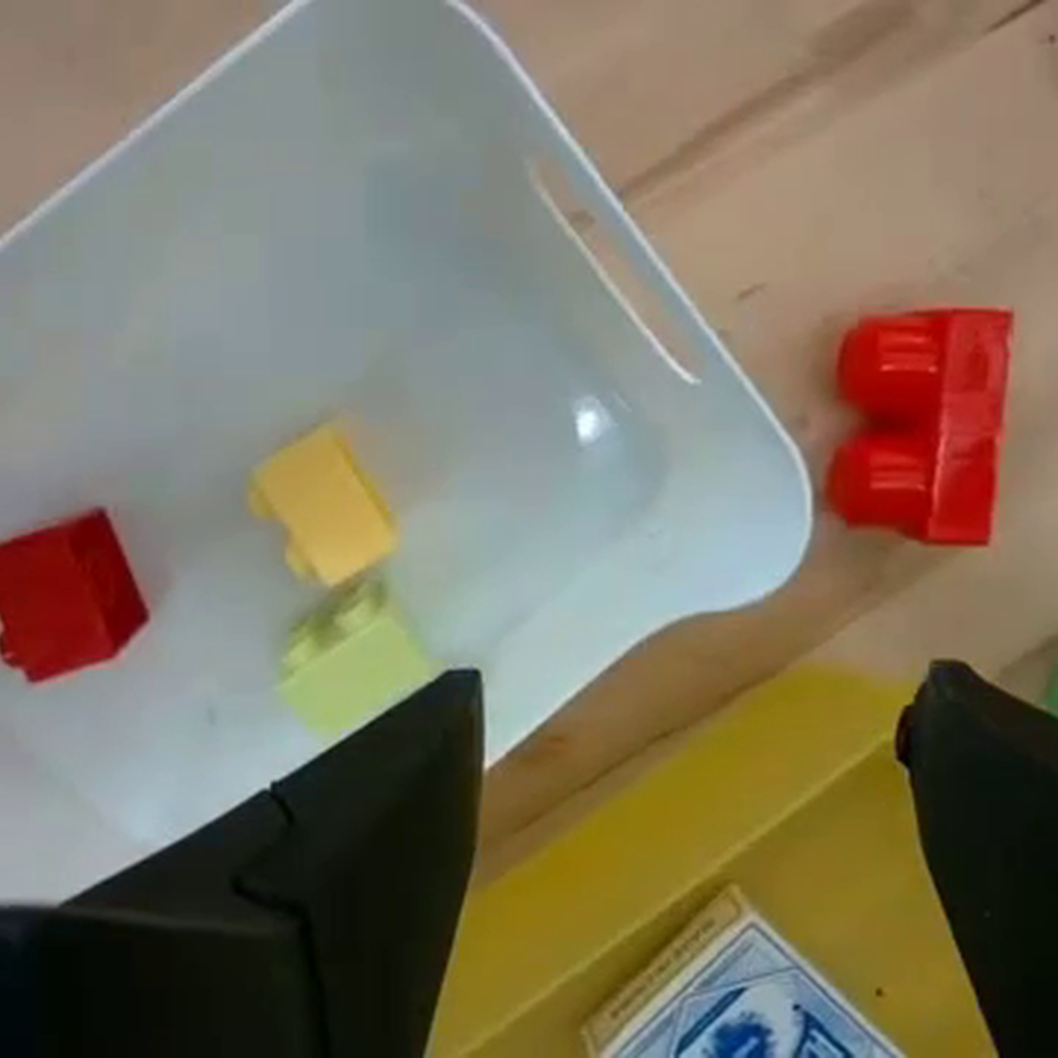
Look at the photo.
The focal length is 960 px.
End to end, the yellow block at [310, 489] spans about 3 cm.
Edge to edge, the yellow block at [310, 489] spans 2 cm.
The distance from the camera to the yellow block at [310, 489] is 22 cm.
